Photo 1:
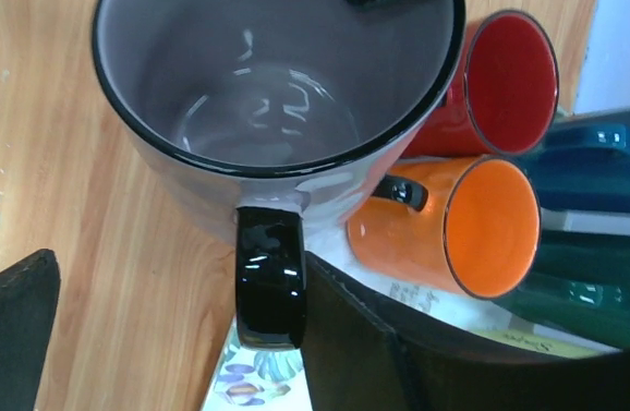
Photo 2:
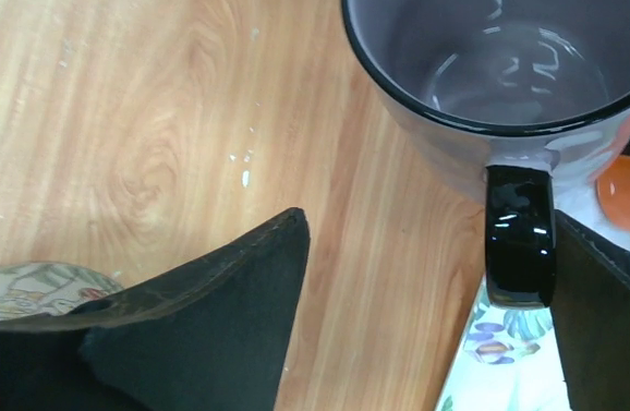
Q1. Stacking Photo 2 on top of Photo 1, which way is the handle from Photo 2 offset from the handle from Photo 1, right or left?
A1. right

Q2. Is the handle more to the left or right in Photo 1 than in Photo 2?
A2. left

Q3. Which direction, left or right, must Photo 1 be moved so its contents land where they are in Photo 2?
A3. right

